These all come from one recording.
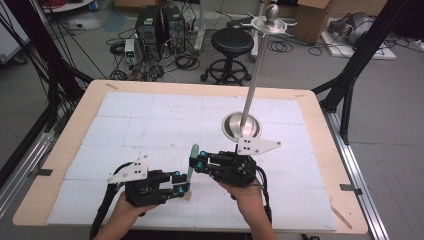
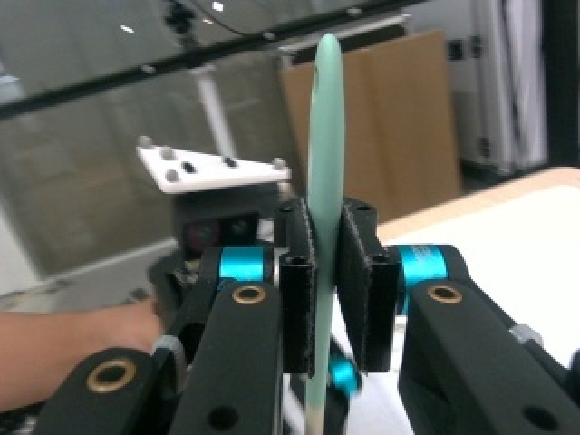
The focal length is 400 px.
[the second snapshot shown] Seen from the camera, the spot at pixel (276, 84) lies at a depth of 2.3 meters.
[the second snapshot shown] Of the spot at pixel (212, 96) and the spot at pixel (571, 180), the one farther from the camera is the spot at pixel (212, 96).
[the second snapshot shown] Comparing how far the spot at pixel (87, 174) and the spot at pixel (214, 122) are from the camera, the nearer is the spot at pixel (214, 122).
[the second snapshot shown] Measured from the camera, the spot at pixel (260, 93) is 2.3 meters away.
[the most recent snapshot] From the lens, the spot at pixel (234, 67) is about 2.3 meters away.
